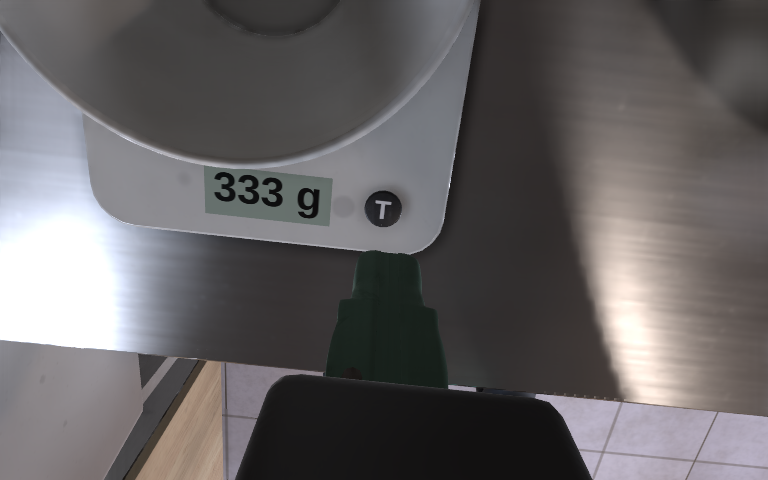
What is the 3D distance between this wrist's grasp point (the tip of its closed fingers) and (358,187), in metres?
0.064

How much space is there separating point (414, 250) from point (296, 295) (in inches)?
2.98

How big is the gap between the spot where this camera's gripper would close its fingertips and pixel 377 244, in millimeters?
62

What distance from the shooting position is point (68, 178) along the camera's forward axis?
23.8cm

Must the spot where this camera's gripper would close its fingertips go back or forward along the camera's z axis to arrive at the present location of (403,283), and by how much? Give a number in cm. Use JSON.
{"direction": "back", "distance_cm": 2.6}

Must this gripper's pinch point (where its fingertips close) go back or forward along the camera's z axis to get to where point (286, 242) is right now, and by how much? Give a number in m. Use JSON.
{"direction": "forward", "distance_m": 0.062}

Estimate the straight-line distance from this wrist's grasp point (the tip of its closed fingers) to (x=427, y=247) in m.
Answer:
0.084

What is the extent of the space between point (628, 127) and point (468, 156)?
0.254ft

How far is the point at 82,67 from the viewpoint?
0.487ft

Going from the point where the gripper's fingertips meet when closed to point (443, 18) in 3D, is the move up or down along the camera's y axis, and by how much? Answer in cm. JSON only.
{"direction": "up", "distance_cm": 7.9}

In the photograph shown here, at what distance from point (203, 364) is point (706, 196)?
3.475 ft

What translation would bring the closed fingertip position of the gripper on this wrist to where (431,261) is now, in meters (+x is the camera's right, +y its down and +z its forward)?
(0.025, 0.000, 0.083)

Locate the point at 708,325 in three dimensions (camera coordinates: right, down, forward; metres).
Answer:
(0.184, 0.049, 0.264)

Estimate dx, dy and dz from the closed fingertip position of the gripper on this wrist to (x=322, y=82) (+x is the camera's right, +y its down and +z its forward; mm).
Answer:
(-24, -71, 7)

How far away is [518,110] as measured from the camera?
222 mm

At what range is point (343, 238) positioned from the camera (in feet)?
0.749

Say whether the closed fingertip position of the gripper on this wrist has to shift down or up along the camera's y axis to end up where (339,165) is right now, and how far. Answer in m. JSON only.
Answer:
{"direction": "up", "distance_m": 0.046}

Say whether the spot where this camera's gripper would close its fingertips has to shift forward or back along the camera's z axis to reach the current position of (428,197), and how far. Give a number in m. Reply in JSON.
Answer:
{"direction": "forward", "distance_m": 0.052}

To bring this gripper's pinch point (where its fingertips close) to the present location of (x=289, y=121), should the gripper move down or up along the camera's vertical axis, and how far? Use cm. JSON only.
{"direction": "up", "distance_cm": 5.4}

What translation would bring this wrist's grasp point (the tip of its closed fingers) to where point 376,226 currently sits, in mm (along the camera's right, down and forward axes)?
(-5, -19, 57)
